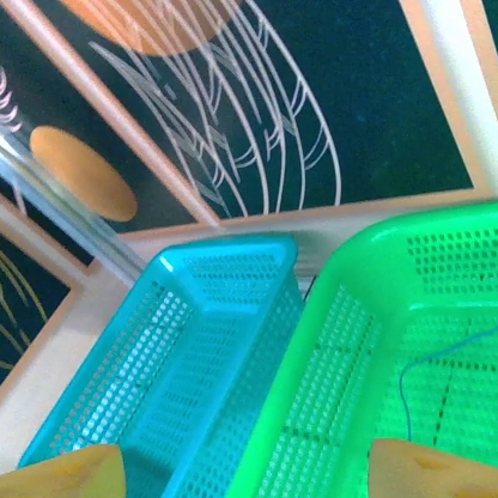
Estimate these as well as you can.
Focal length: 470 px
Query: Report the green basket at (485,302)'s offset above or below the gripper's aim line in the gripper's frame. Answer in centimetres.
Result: 12.6 centimetres down
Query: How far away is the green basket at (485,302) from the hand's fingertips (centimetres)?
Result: About 40.5 centimetres
